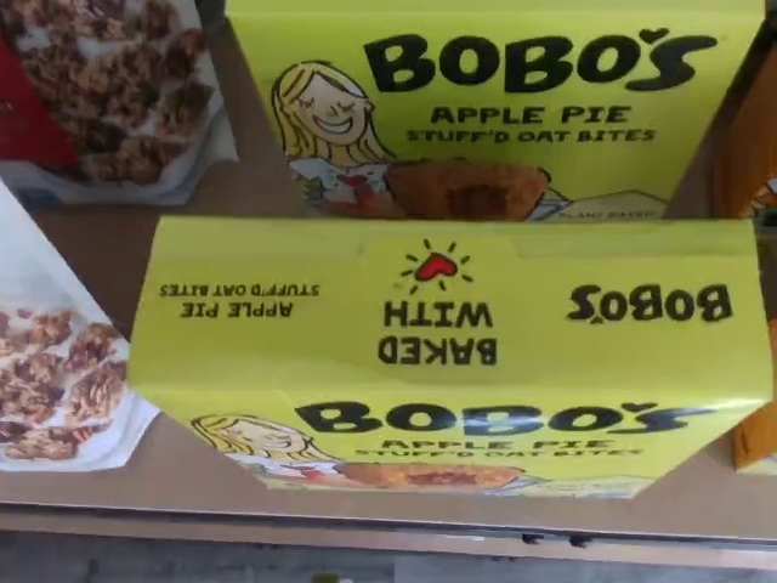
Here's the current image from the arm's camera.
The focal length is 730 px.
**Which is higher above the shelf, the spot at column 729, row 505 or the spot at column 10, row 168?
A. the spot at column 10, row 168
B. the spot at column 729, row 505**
A

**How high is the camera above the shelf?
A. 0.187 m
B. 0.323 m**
B

